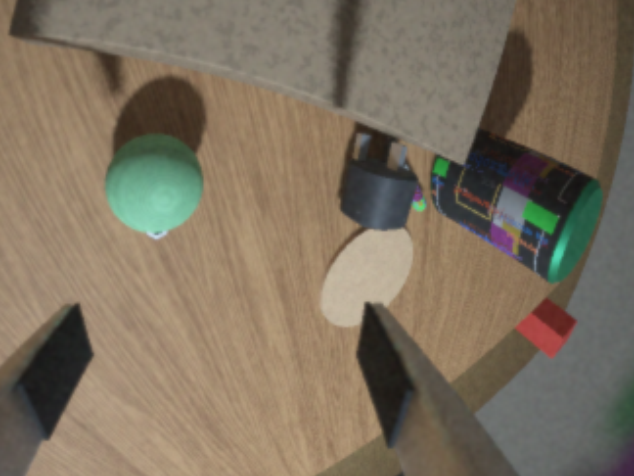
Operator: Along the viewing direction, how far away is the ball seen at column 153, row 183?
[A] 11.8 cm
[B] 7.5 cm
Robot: A
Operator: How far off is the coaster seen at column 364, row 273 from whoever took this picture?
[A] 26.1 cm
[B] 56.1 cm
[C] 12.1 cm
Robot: A
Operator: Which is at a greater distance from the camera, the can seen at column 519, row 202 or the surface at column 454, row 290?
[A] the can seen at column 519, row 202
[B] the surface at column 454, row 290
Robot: B
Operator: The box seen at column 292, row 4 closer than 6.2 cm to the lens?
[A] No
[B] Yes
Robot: A
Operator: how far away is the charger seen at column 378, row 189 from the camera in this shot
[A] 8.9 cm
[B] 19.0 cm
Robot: B
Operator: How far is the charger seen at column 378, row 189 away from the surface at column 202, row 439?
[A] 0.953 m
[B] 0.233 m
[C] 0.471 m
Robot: B
